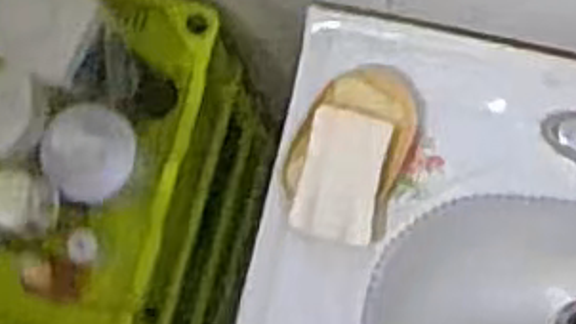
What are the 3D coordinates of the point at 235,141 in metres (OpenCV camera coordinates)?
(-0.064, -0.025, 1.408)

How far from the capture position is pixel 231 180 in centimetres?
140.5

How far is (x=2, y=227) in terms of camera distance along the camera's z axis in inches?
35.57

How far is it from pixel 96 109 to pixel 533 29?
0.368m

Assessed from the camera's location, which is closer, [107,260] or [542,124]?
[542,124]

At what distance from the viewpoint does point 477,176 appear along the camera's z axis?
951mm

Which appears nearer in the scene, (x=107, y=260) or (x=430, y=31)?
(x=430, y=31)

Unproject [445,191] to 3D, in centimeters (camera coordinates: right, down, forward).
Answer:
(13.2, 2.5, 95.4)

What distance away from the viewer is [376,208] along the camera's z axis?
910 millimetres

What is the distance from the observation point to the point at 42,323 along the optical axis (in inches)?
40.41

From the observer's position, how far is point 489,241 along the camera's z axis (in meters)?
0.966

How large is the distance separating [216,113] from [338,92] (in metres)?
0.324

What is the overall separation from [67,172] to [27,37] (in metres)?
0.143

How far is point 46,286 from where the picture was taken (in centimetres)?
100.8

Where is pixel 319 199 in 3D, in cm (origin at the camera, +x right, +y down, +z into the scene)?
(2.5, 2.9, 89.4)

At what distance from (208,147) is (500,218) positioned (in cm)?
37.2

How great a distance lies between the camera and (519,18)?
936 millimetres

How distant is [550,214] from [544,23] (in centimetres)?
16.4

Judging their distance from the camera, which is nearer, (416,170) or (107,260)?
(416,170)

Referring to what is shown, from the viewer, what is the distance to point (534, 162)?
947 mm

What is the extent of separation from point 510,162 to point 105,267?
1.259 feet
